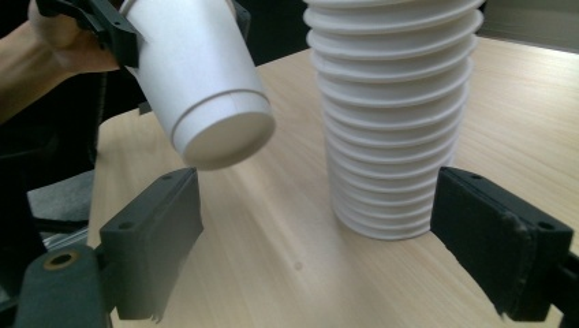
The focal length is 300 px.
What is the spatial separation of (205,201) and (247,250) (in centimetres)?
7.8

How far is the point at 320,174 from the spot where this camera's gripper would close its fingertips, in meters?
0.17

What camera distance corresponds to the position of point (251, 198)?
273 mm

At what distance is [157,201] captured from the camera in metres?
0.07

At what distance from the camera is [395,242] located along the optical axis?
21.0 centimetres

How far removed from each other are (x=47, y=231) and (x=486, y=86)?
1391 mm

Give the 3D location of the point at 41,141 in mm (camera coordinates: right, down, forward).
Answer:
(-293, -26, 349)

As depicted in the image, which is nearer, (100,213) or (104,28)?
(104,28)

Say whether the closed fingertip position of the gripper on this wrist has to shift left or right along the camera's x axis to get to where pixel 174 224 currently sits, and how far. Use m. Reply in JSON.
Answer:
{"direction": "left", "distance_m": 0.039}

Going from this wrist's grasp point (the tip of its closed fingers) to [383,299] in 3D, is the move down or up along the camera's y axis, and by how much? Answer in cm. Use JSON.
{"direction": "down", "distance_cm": 7.7}

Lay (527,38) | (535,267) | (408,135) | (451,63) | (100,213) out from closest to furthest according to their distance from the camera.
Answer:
(535,267) → (451,63) → (408,135) → (100,213) → (527,38)

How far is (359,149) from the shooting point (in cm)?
17.6

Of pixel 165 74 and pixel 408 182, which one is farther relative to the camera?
pixel 408 182

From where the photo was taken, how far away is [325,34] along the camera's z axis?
5.87 inches

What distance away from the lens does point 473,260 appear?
0.264 ft

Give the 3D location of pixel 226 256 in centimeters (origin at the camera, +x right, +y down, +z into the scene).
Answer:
(-4.8, 7.1, 22.6)

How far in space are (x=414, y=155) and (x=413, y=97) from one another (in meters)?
0.04

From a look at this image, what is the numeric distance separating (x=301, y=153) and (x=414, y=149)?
0.16m

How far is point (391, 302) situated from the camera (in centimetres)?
17.9

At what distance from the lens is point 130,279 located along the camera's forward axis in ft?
0.22

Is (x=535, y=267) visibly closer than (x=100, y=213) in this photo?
Yes

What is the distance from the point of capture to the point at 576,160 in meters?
0.24

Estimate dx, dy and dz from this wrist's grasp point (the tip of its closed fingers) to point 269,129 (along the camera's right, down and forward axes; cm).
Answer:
(-2.0, -2.7, 6.3)

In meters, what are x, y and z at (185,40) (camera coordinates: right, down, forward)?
(-0.054, -0.064, 0.155)

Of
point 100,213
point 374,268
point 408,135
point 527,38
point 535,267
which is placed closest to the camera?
point 535,267

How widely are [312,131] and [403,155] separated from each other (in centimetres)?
18.2

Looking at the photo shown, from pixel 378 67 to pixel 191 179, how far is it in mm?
103
